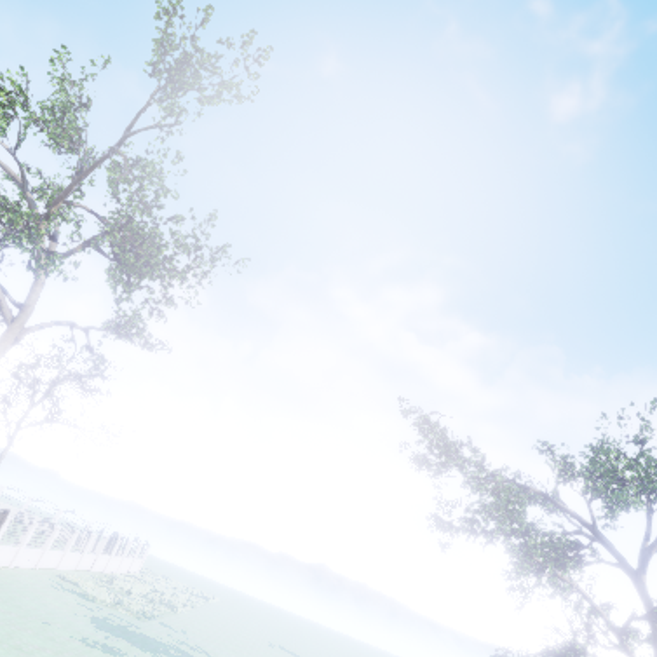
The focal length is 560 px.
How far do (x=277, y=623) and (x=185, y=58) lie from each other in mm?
54165

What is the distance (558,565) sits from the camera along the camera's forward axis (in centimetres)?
1776

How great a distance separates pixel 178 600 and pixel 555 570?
3618 centimetres

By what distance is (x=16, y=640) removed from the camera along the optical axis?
17.6 meters

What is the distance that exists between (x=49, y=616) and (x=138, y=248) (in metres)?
23.9

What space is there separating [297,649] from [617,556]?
33.6m

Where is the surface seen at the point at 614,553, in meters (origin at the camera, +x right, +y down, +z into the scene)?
(9.55, 7.41, 18.92)

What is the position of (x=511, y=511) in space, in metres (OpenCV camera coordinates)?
(5.29, 5.20, 16.31)

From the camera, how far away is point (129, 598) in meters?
35.2

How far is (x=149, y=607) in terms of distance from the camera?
36041mm

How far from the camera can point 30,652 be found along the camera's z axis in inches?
669

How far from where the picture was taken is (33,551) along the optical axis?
31120mm

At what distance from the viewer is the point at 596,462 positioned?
60.6ft

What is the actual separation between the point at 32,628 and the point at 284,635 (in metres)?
36.3

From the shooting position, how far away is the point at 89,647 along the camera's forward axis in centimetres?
2019

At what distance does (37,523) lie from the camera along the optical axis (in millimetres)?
30009

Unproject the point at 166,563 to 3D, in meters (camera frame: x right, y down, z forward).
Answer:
(-22.83, 32.79, 80.50)
